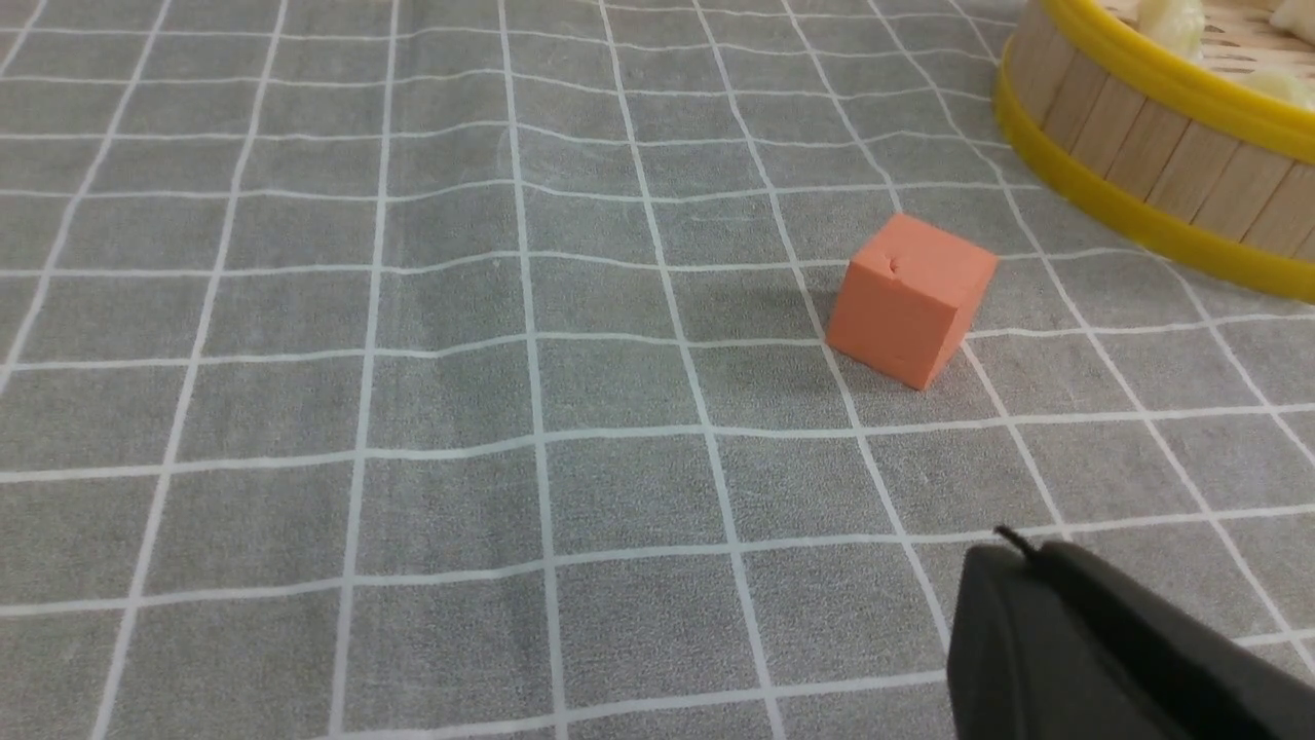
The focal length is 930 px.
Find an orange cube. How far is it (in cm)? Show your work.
Location: (919, 273)
Opposite edges: (875, 369), (939, 230)
Apparent size = √((939 - 875)² + (369 - 230)²) = 153 px
Real size ≈ 4.9 cm
Distance = focal length × real size / apparent size = 930 × 4.9 / 153 = 29.8 cm
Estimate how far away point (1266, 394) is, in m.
0.314
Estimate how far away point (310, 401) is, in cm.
26.2
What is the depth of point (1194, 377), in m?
0.315
